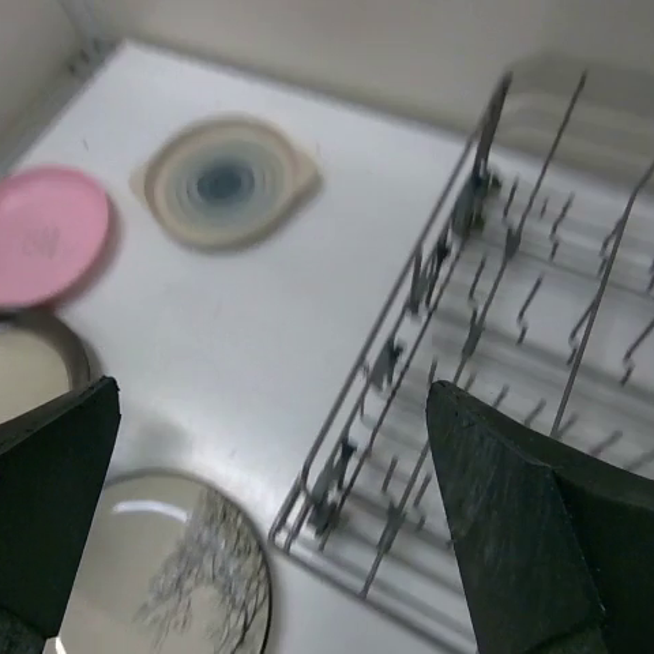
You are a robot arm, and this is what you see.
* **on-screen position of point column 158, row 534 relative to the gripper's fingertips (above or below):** below
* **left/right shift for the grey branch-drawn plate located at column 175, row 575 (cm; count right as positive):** -9.6
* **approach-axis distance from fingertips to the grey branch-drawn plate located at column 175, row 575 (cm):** 4.8
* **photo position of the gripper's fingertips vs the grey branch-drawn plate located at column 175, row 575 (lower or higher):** higher
